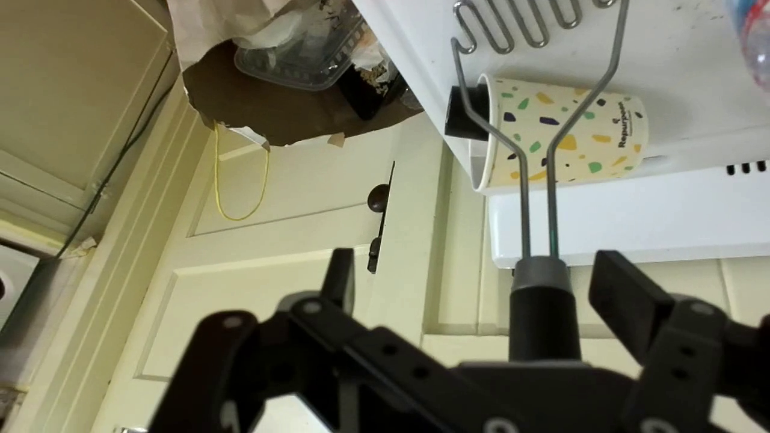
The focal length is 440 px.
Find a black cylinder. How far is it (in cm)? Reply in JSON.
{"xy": [544, 338], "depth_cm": 16.4}
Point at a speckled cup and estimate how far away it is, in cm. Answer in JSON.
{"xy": [600, 151], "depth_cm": 30.0}
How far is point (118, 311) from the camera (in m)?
1.160
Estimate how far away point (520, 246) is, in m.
0.483
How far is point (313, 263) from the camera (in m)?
0.904
